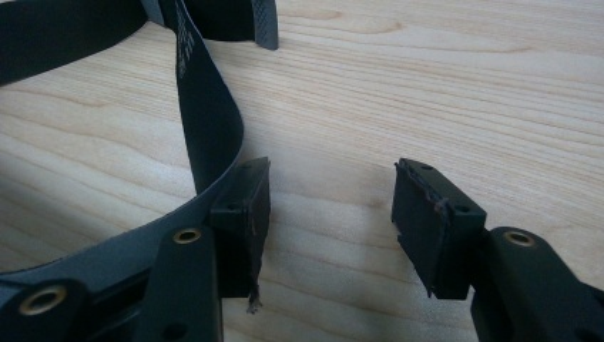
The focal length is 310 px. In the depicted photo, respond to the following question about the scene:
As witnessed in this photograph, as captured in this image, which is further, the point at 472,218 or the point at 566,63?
the point at 566,63

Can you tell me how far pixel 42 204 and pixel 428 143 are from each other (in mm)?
150

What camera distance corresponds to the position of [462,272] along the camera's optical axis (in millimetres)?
70

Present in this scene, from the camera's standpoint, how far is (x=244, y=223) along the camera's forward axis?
0.07 metres

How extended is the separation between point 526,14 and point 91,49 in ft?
0.76

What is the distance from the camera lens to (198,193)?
0.375 feet

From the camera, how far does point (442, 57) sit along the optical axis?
0.500 feet

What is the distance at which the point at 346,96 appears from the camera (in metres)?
0.14

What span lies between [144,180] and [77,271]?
6.0 centimetres

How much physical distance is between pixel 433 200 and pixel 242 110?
0.300 ft

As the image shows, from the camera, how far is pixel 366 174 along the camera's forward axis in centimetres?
11.9

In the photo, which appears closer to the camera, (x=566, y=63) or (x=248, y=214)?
(x=248, y=214)

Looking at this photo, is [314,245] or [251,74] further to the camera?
[251,74]

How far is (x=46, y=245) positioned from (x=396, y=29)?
181 millimetres

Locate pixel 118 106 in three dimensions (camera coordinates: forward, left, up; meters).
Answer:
(0.137, 0.081, 0.029)

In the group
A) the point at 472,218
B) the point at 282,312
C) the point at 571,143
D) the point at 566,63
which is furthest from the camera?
the point at 566,63

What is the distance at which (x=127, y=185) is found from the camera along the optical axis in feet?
0.38

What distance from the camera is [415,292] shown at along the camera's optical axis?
97 millimetres

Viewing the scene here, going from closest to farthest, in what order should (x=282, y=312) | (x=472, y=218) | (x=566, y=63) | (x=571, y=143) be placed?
(x=472, y=218)
(x=282, y=312)
(x=571, y=143)
(x=566, y=63)

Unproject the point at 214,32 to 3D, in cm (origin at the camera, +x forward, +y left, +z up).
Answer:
(15.5, 4.4, 7.0)

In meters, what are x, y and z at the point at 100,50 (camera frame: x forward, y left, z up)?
(0.156, 0.102, 0.061)

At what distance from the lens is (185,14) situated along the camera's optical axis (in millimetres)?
130
